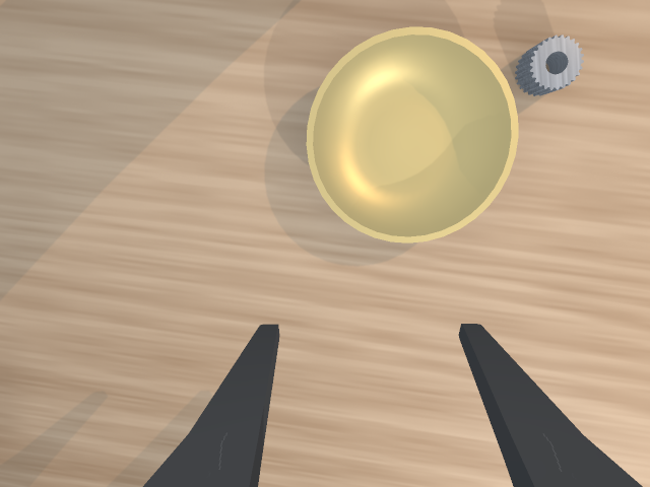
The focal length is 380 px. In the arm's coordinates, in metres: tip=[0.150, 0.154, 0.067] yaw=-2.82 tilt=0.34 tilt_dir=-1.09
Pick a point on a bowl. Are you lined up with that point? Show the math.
Bowl: at (412, 134)
Spot straight below the gripper: (362, 246)
Gap right in the image ≈ 0.023 m
Gap up in the image ≈ 0.058 m
Image right, in the arm's axes = (cos(yaw), sin(yaw)) = (cos(-2.82), sin(-2.82)) = (-0.949, -0.316)
Image up, in the arm's axes = (-sin(yaw), cos(yaw)) = (0.316, -0.949)
Move = gap right · image right + gap up · image up = 0.023 · (-0.949, -0.316) + 0.058 · (0.316, -0.949) = (-0.003, -0.062) m
Target = tip + move = (0.150, 0.154) + (-0.003, -0.062) = (0.147, 0.092) m
Length of the move = √((-0.003)² + (-0.062)²) = 0.062 m
Lined up (within 0.02 m)? 0.062 ≥ 0.02, so no
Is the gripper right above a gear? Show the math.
Gear: at (557, 63)
Spot straight below the gripper: (362, 246)
Gap right in the image ≈ 0.086 m
Gap up in the image ≈ 0.086 m
Image right, in the arm's axes = (cos(yaw), sin(yaw)) = (cos(-2.82), sin(-2.82)) = (-0.949, -0.316)
Image up, in the arm's axes = (-sin(yaw), cos(yaw)) = (0.316, -0.949)
Move = gap right · image right + gap up · image up = 0.086 · (-0.949, -0.316) + 0.086 · (0.316, -0.949) = (-0.054, -0.109) m
Target = tip + move = (0.150, 0.154) + (-0.054, -0.109) = (0.096, 0.045) m
Length of the move = √((-0.054)² + (-0.109)²) = 0.122 m
Lined up (within 0.02 m)? 0.122 ≥ 0.02, so no
